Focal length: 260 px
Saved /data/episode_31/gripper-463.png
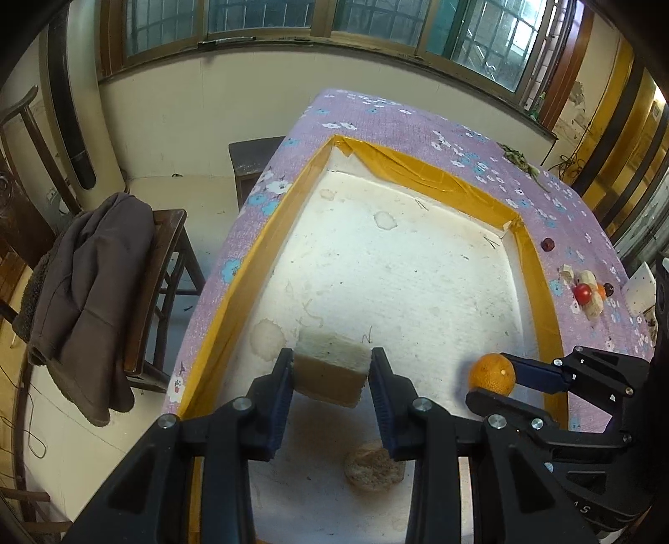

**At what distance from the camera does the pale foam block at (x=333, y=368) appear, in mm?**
101

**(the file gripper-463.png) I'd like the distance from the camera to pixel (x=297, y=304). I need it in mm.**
160

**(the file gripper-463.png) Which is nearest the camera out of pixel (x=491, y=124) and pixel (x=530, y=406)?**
pixel (x=530, y=406)

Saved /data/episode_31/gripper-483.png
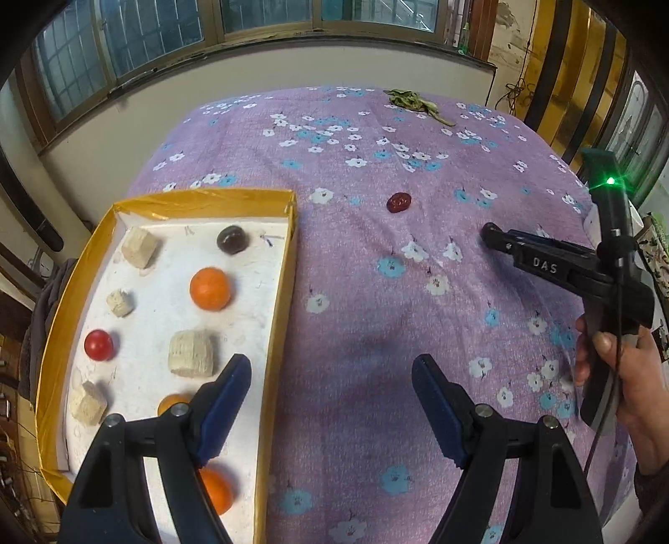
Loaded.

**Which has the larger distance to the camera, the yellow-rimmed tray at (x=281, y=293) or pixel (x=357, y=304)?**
pixel (x=357, y=304)

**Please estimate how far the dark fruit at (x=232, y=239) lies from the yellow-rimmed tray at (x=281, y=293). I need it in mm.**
86

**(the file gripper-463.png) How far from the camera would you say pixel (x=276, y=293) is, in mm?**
161

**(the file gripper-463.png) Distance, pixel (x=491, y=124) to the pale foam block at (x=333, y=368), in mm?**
1473

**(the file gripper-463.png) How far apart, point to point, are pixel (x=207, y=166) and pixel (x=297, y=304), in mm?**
1588

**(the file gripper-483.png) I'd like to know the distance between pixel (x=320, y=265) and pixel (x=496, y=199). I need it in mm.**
252

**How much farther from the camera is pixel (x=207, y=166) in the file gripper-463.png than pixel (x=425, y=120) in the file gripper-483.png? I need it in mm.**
950

